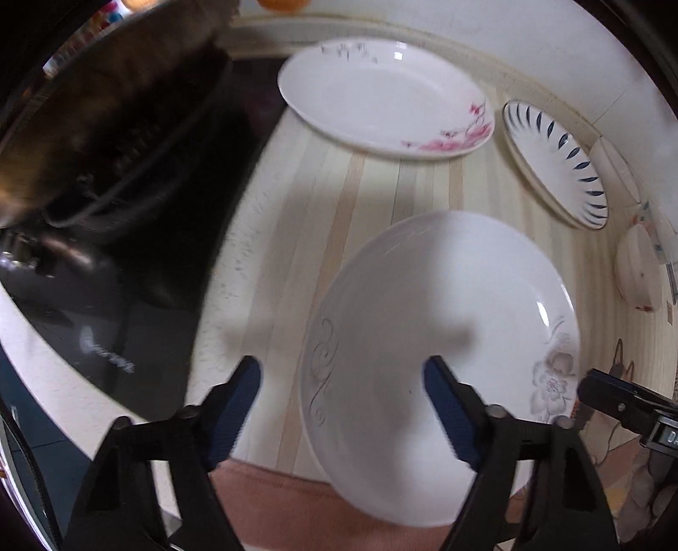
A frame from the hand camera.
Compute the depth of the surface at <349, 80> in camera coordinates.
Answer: Approx. 19.3 centimetres
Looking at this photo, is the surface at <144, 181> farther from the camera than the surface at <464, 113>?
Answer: No
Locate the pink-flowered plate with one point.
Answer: <382, 98>
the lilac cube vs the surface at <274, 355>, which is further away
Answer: I can't find the lilac cube in this picture.
